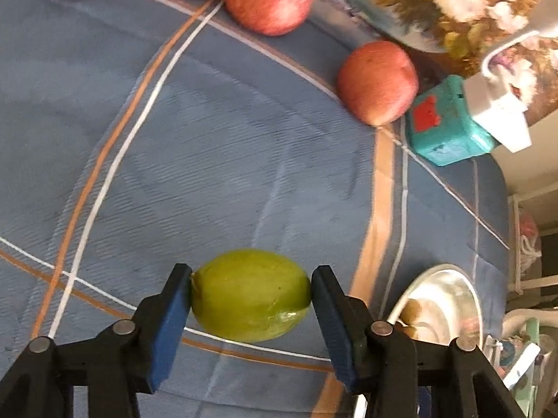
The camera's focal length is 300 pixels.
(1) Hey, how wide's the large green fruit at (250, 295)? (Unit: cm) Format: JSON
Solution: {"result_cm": 4.6}
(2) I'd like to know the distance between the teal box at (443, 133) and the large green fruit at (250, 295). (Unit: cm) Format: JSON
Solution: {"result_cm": 27.5}
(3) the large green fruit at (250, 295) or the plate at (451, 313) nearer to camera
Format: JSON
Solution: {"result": "large green fruit"}
